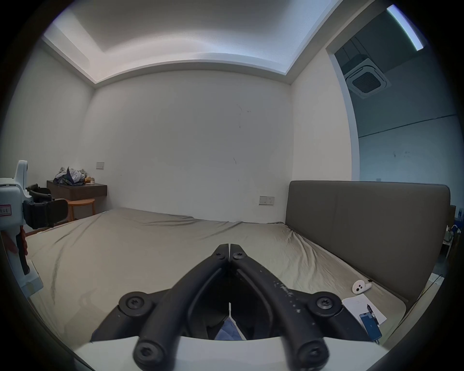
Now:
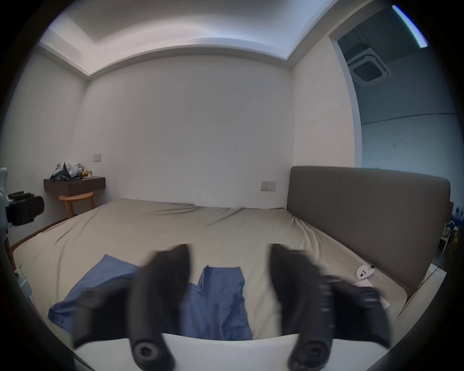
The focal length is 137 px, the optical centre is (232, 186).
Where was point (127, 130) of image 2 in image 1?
[130, 141]
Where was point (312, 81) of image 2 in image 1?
[310, 95]
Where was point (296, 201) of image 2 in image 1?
[294, 216]
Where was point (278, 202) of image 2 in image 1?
[277, 216]
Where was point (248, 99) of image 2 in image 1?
[248, 114]
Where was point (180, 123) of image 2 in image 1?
[181, 136]
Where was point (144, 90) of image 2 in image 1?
[148, 103]
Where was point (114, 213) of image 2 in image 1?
[114, 221]
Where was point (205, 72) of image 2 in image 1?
[207, 87]
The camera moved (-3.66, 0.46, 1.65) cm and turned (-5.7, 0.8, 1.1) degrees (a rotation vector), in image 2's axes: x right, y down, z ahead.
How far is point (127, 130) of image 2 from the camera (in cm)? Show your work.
Match in image 1: (130, 141)
Lens distortion: too large to triangulate
Depth ≈ 121.0 cm
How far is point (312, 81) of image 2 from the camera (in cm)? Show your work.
Match in image 1: (310, 95)
Lens distortion: too large to triangulate
Depth ≈ 98.8 cm
